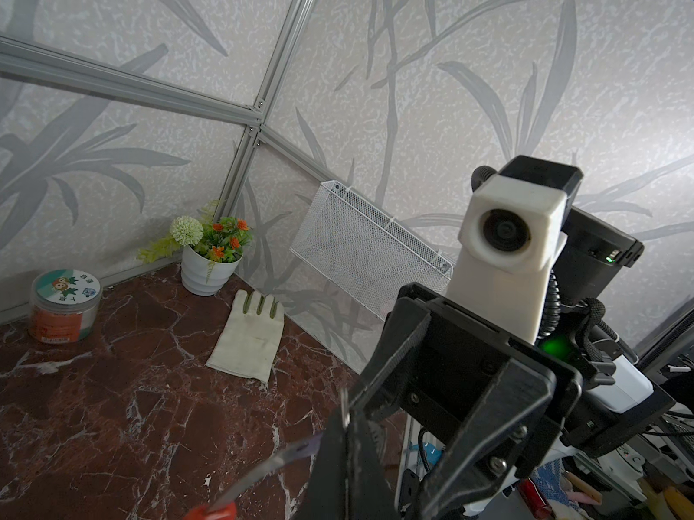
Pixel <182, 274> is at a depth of 694 millimeters.
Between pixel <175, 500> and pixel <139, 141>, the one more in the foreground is pixel <175, 500>.
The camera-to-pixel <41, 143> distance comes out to 413 millimeters.
